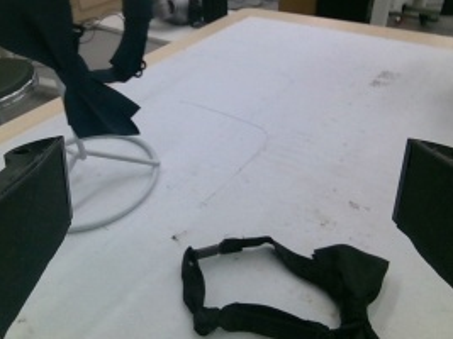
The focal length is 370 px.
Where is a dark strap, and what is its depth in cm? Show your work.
Location: (343, 270)
Opposite edges: (184, 283), (378, 291)
Span in pixels = sqrt((378 - 184)^2 + (291 - 283)^2) = 194 px
Real span ≈ 11.9 cm
Depth = focal length * real span / span in pixels = 370 * 11.9 / 194 = 22.7 cm
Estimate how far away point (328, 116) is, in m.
0.41
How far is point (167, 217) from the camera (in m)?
0.30
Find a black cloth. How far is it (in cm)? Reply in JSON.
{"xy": [21, 14], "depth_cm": 18.3}
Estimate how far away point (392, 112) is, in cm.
40.2
